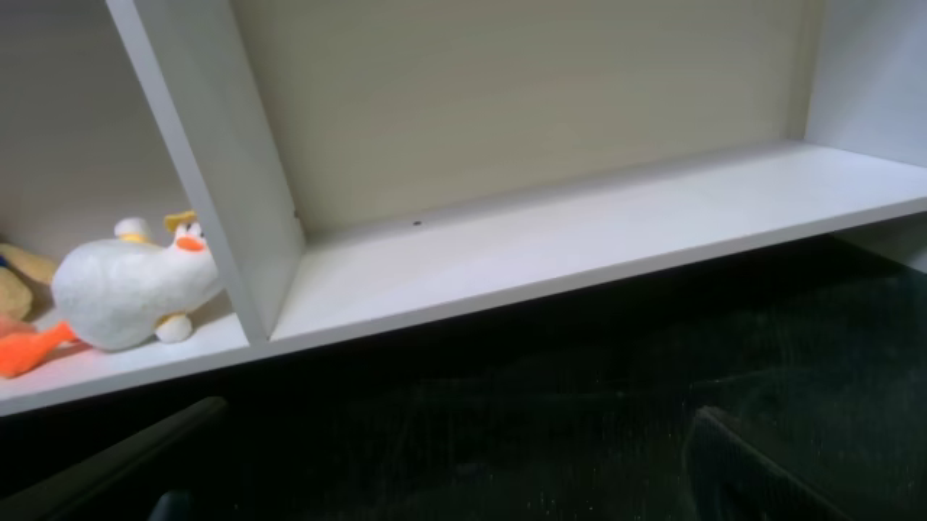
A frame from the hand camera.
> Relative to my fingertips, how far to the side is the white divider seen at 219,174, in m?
Left 0.150 metres
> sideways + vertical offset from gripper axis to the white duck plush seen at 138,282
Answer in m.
Left 0.216 metres, down 0.083 metres
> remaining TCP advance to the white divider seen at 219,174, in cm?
Around 20.2 centimetres
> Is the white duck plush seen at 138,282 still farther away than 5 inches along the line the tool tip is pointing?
Yep
